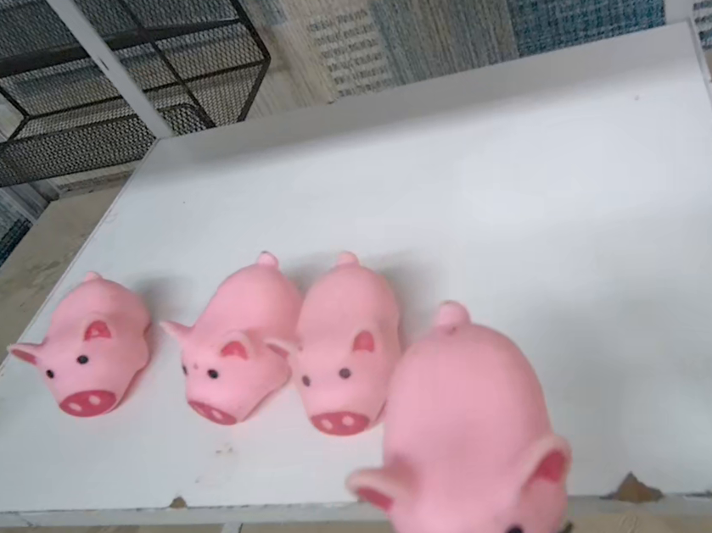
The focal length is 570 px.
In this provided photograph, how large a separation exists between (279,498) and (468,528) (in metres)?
0.102

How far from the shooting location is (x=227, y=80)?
59.8 cm

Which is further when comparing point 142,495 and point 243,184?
point 243,184

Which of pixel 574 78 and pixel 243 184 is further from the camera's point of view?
pixel 243 184

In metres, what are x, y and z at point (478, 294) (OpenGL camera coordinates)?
(0.040, -0.008, -0.182)

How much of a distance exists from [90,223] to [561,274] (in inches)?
25.63

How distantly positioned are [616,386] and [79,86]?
69.5 centimetres

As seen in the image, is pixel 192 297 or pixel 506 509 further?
pixel 192 297

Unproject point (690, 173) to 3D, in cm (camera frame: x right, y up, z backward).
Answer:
(11.1, 2.9, -17.2)

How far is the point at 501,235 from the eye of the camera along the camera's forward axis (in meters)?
0.193

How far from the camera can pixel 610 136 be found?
20.0cm

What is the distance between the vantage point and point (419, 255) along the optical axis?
0.205m

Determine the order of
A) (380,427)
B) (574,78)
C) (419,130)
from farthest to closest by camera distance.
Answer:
(419,130)
(574,78)
(380,427)

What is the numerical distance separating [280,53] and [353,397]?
52.1 centimetres

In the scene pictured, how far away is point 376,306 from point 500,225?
58mm

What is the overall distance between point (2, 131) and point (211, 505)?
72.6cm

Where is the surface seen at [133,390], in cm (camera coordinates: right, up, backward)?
(-7.5, -4.1, -22.6)

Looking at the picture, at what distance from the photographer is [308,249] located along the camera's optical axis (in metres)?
0.235

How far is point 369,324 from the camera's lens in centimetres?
16.3

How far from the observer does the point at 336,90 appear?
0.628 meters

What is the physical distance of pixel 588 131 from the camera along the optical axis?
0.208 meters

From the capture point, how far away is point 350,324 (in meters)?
0.163

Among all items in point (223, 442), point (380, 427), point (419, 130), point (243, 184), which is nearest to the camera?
point (380, 427)
